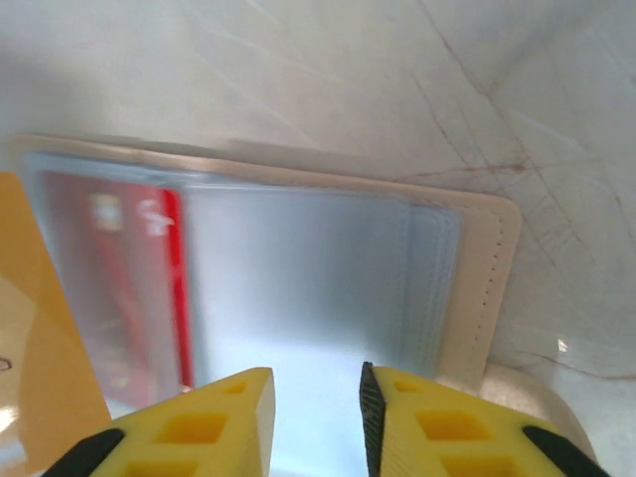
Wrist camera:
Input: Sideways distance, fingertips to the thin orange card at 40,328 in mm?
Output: 75 left
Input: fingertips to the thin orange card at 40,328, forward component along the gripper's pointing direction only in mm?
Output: 14
